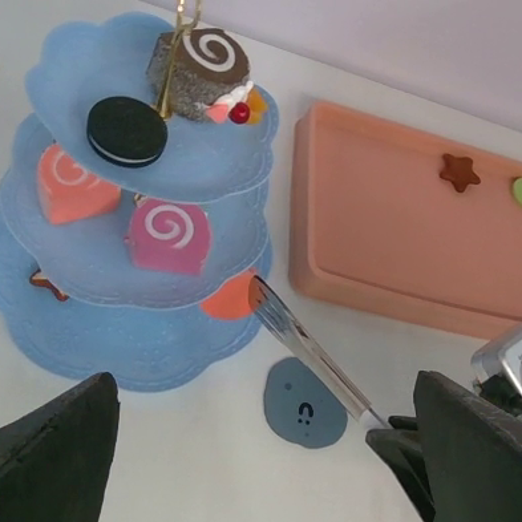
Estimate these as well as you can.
1. Within the frame, could more equal-width items be lined up side by side to the right of the black cookie at 126,129 than to its left?
yes
2. If only the left half of the picture were kept, would the black cookie at 126,129 be cropped out?
no
